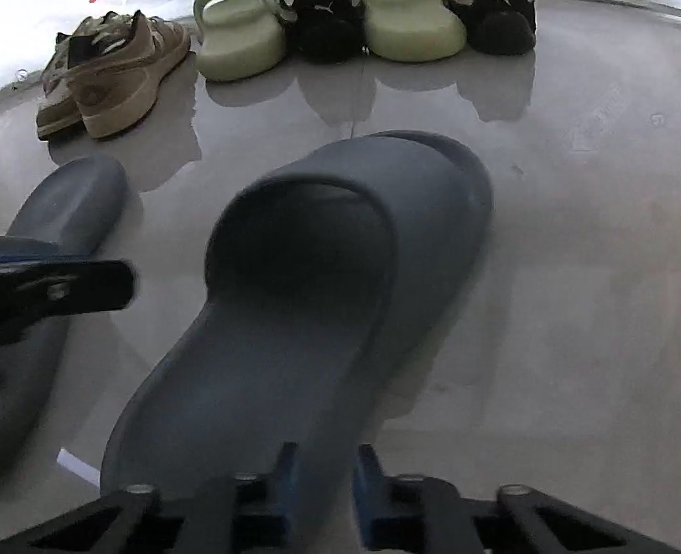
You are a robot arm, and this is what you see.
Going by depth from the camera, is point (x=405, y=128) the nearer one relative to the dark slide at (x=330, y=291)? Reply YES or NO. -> NO
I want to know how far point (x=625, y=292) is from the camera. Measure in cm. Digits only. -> 23.0
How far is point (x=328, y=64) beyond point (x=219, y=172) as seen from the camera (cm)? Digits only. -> 9.9
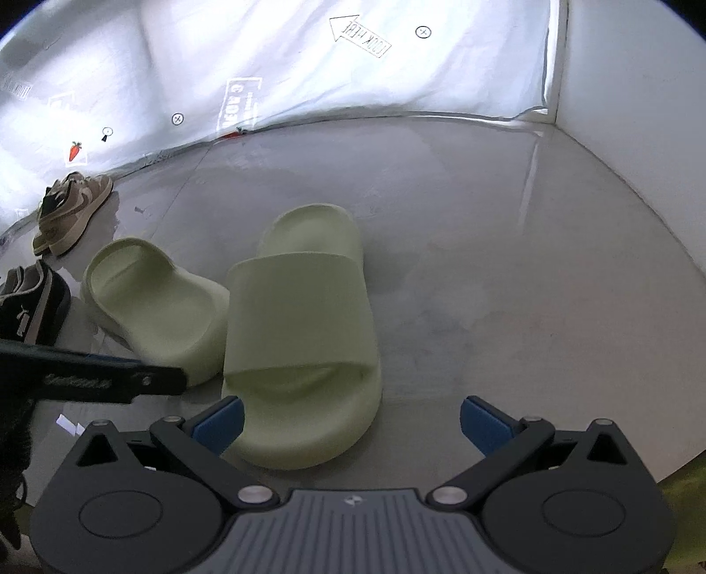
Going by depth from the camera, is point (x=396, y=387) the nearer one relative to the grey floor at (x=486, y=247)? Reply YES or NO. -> YES
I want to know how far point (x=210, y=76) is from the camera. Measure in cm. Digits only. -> 47.6
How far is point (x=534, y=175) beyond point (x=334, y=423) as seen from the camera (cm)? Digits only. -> 25.3
